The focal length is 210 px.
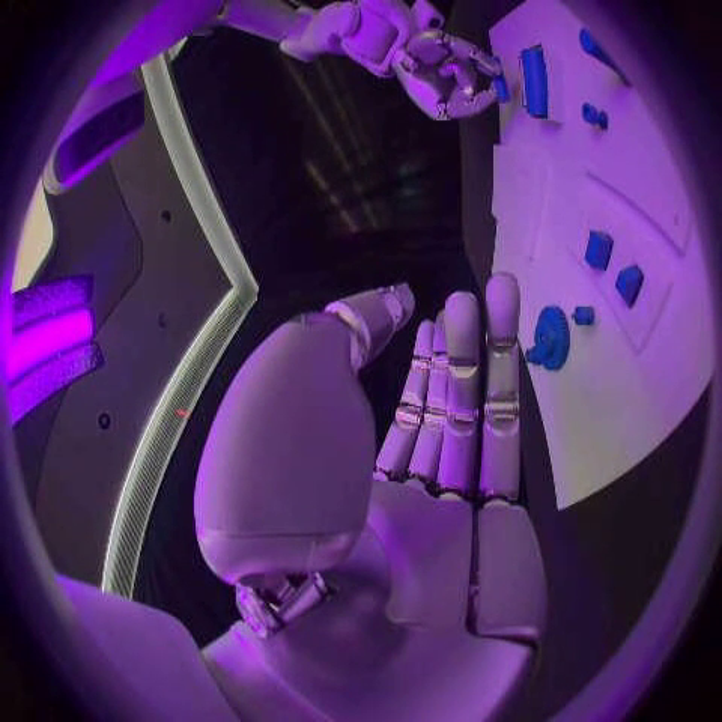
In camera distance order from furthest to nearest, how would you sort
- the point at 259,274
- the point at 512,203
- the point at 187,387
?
the point at 259,274, the point at 187,387, the point at 512,203

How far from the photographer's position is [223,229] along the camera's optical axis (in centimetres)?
135.6

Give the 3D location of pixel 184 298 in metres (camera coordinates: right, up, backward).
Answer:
(-1.268, 0.360, -1.107)

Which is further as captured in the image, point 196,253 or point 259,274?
point 259,274

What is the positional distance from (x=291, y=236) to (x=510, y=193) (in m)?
1.516

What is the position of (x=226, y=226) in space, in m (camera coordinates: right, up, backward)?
(-1.155, 0.921, -1.373)

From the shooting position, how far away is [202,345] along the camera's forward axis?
1.183 m

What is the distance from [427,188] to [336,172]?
1.777 feet

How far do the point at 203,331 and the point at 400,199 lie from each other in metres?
1.474

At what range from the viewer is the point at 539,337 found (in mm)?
191

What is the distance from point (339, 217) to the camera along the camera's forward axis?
3.977 feet

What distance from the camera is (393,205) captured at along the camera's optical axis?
41.67 inches

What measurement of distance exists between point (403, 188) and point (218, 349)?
4.876 ft

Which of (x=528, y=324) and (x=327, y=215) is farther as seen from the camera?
(x=327, y=215)

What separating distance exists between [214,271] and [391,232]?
1347 millimetres

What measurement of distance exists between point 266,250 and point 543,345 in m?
1.867

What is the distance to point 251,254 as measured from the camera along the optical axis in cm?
162.4

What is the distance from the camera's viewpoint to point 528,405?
0.859ft

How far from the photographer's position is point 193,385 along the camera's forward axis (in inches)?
43.38

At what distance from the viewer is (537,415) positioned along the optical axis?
230mm

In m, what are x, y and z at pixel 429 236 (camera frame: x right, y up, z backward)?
(0.397, 0.594, -1.095)

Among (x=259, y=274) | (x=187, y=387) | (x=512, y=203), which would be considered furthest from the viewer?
(x=259, y=274)

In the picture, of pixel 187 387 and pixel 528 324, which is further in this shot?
pixel 187 387
